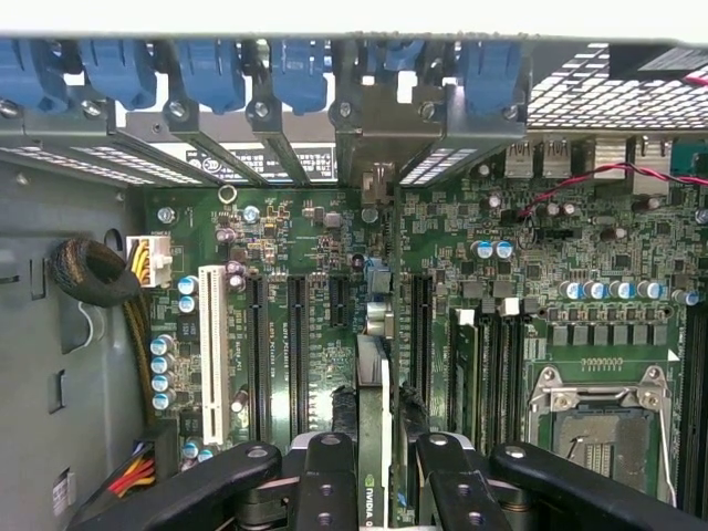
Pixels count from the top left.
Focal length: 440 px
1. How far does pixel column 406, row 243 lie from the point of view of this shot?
Somewhere near 0.218 m.
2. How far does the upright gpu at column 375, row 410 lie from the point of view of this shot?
Somewhere near 0.139 m.
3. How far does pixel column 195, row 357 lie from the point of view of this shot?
Somewhere near 0.218 m.
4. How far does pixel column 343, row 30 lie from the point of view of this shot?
Somewhere near 0.065 m.
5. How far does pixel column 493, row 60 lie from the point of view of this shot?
Somewhere near 0.092 m.
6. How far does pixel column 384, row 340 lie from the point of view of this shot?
Somewhere near 0.159 m.
